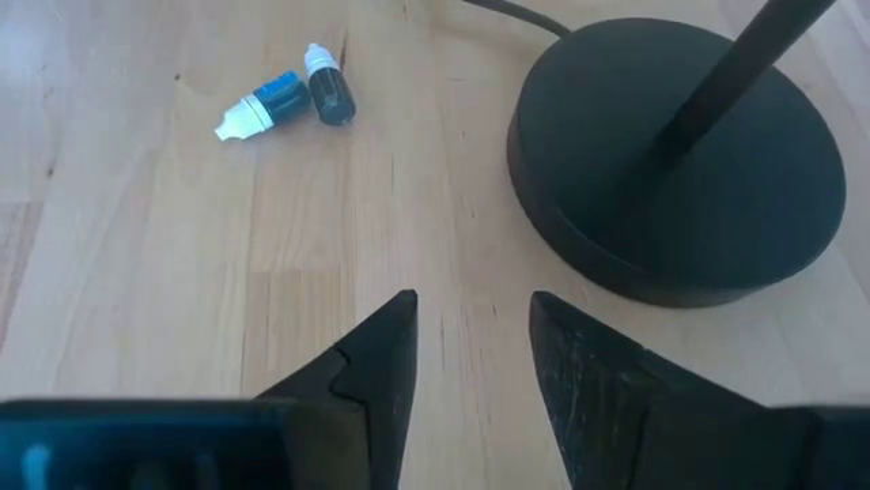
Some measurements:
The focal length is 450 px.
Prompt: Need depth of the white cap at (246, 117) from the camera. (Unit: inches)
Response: 8.3 inches

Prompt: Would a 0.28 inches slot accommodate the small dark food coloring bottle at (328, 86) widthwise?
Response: No

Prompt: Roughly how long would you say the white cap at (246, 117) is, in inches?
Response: 1.0 inches

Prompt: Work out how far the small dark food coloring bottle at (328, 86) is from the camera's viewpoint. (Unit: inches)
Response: 8.5 inches

